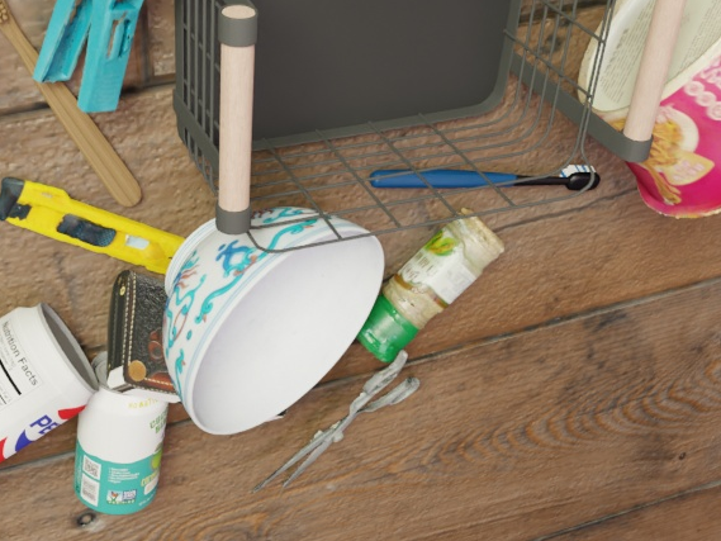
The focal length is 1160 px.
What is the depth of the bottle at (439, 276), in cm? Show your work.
Edge pixels: (363, 346), (487, 226)
Real size parallel to the image plane ≈ 11.3 cm
Apparent size = √((487 - 363)² + (346 - 226)²) = 173 px
Distance = focal length × real size / apparent size = 1160 × 11.3 / 173 = 75.8 cm
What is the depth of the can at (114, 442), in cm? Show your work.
Edge pixels: (120, 391), (120, 515)
Real size parallel to the image plane ≈ 7.8 cm
Apparent size = 515 - 391 = 124 px
Distance = focal length × real size / apparent size = 1160 × 7.8 / 124 = 73.0 cm
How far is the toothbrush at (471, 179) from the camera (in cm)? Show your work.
Edge pixels: (369, 178), (600, 178)
Real size parallel to the image plane ≈ 14.7 cm
Apparent size = 600 - 369 = 231 px
Distance = focal length × real size / apparent size = 1160 × 14.7 / 231 = 73.8 cm
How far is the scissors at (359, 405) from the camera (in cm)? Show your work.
Edge pixels: (255, 491), (408, 356)
Real size parallel to the image plane ≈ 14.0 cm
Apparent size = √((408 - 255)² + (491 - 356)²) = 204 px
Distance = focal length × real size / apparent size = 1160 × 14.0 / 204 = 79.6 cm
